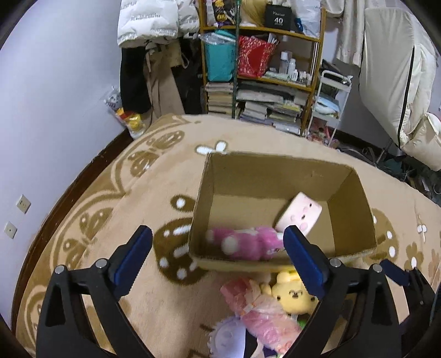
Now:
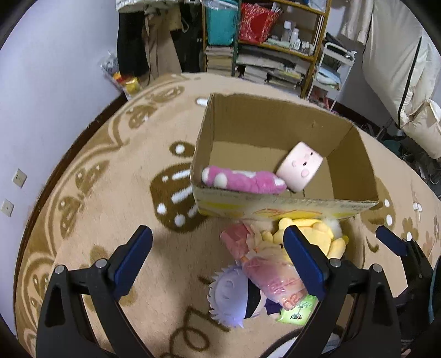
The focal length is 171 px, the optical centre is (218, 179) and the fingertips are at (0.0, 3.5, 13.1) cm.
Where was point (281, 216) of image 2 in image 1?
[280, 268]
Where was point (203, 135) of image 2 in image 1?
[202, 195]
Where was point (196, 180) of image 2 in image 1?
[194, 249]
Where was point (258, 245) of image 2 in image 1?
[255, 299]
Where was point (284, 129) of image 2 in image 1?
[283, 181]
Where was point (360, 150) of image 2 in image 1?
[359, 194]
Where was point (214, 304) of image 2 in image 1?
[213, 349]
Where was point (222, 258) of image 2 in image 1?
[221, 310]
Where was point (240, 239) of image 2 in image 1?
[238, 294]
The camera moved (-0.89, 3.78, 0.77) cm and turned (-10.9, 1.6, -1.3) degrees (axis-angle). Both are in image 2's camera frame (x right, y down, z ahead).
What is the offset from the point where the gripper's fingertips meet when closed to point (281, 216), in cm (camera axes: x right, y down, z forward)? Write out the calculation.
Same point in image 1: (280, 268)
Lens distortion: too large to triangulate
Depth by eye ≈ 21.2 cm
Right of the camera ≈ 8.5 cm
Down from the camera ≈ 4.9 cm
From the fingertips = (right, down, depth) - fingertips = (8.5, 4.9, 21.2) - (0.0, 3.5, 13.1) = (8.5, 1.4, 8.1) cm
Between the fingers? no
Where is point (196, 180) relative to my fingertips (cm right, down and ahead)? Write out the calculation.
Same point in image 1: (194, 249)
Lens distortion: too large to triangulate
Depth by eye ≈ 16.8 cm
Right of the camera = (x - centre x) * depth / focal length = (196 - 218) * 16.8 / 171 = -2.2 cm
Down from the camera = (y - centre y) * depth / focal length = (180 - 179) * 16.8 / 171 = 0.1 cm
From the fingertips = (right, down, depth) - fingertips = (-2.2, 0.1, 16.8) - (0.0, 3.5, 13.1) = (-2.2, -3.4, 3.7) cm
Between the fingers? no
